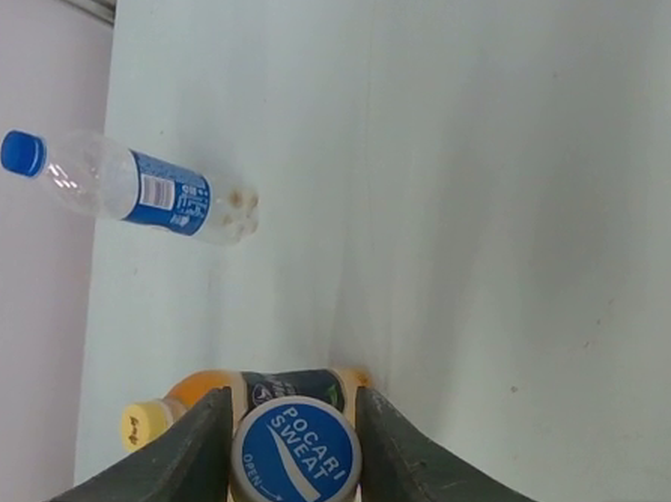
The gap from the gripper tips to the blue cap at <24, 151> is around 36.6 cm.
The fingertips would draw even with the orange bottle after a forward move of 8.8 cm.
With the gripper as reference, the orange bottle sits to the left.
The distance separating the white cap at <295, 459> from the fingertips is 2.8 cm.
